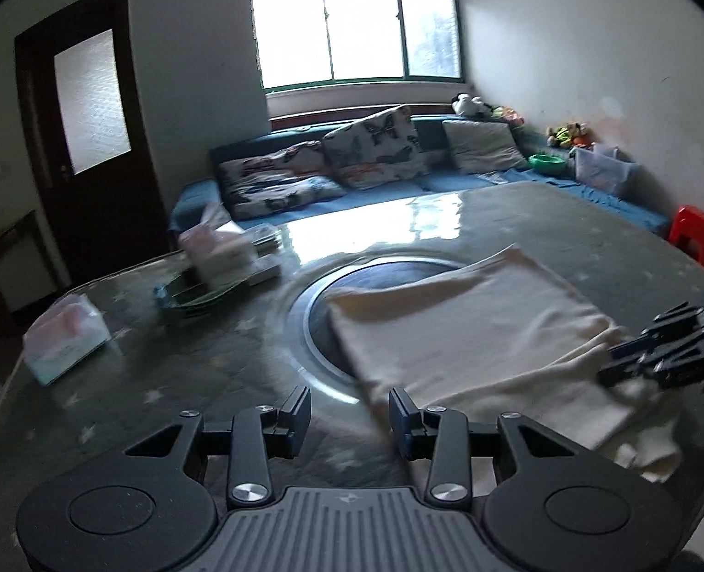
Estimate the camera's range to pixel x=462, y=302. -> Close to 14.3 in.
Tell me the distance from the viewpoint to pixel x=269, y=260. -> 17.9 in from the camera.
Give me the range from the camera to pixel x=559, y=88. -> Close to 74.8 in.
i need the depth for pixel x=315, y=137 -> 76.3 in, roughly.
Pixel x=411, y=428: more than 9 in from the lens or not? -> nope
